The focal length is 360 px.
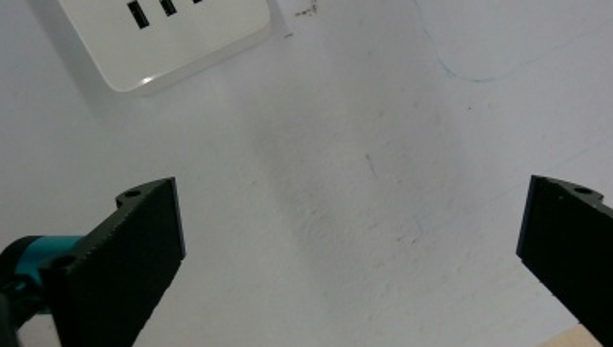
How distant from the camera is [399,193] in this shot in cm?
22.3

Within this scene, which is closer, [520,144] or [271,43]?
[271,43]

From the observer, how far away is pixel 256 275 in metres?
0.22

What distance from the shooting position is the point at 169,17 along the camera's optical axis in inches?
6.49

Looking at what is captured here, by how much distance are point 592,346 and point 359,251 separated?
7.79 inches

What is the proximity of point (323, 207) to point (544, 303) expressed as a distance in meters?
0.18

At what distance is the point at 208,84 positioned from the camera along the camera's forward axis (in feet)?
0.66

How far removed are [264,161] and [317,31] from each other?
0.08 metres

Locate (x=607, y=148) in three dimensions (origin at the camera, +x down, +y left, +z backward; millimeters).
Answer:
(-17, -200, -232)

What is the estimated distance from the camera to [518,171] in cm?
22.9

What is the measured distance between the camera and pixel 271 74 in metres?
0.20

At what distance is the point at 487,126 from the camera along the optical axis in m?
0.22

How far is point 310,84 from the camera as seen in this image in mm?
205

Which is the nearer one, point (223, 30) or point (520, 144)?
point (223, 30)

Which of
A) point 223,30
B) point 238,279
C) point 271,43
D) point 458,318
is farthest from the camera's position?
point 458,318

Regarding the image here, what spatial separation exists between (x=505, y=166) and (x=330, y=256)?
5.00 inches

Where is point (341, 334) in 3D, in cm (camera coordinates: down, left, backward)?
(10.7, -2.3, -23.7)

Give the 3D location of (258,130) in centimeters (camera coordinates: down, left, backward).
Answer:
(-2.5, 2.8, -20.7)

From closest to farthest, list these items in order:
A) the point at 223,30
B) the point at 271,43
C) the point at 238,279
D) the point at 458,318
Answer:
1. the point at 223,30
2. the point at 271,43
3. the point at 238,279
4. the point at 458,318

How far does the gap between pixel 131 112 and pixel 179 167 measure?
1.57 inches

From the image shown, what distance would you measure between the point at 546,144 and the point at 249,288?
0.695ft

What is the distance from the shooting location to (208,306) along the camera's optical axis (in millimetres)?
224
